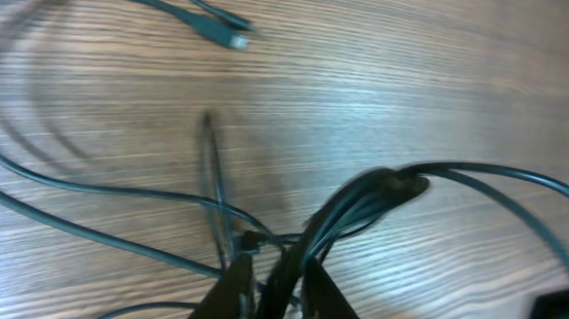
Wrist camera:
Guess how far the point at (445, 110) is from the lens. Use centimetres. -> 30.7 centimetres
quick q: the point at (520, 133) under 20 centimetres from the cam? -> no
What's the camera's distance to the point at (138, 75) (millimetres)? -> 183 millimetres
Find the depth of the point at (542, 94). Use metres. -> 0.379 metres
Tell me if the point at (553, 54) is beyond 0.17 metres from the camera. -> yes
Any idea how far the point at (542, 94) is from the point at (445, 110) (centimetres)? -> 16.5 centimetres
